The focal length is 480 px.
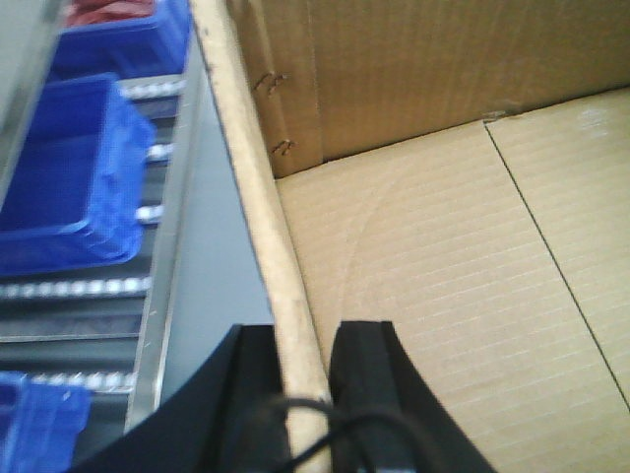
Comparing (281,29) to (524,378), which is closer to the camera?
(281,29)

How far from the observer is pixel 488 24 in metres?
0.244

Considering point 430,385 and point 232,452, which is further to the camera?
point 430,385

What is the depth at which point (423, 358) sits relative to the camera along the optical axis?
274mm

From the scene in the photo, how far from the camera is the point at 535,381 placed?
26.7 centimetres

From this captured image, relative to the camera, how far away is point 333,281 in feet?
0.956

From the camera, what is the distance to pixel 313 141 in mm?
297

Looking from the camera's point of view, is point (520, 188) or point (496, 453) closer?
point (496, 453)

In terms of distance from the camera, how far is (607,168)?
1.027 ft

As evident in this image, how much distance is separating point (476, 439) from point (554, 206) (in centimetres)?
14.8

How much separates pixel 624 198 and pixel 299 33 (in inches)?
9.23

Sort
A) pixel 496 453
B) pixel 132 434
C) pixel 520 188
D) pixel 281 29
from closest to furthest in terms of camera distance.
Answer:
1. pixel 132 434
2. pixel 281 29
3. pixel 496 453
4. pixel 520 188

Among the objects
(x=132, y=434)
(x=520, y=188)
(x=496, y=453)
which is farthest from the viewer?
(x=520, y=188)

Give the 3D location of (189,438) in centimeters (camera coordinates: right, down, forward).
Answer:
(-1.7, 3.2, 7.1)

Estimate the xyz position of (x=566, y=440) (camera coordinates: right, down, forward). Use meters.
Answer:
(0.137, 0.117, 0.254)

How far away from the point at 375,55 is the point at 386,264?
0.123 m

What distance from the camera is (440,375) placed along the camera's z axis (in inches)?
10.65

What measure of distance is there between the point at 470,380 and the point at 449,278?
0.191 ft

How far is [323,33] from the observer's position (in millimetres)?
215

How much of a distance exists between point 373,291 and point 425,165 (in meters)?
0.092

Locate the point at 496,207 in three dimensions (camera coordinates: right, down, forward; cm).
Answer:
(12.1, -0.5, 30.6)

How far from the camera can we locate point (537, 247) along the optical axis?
0.976ft

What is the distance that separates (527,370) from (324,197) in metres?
0.153
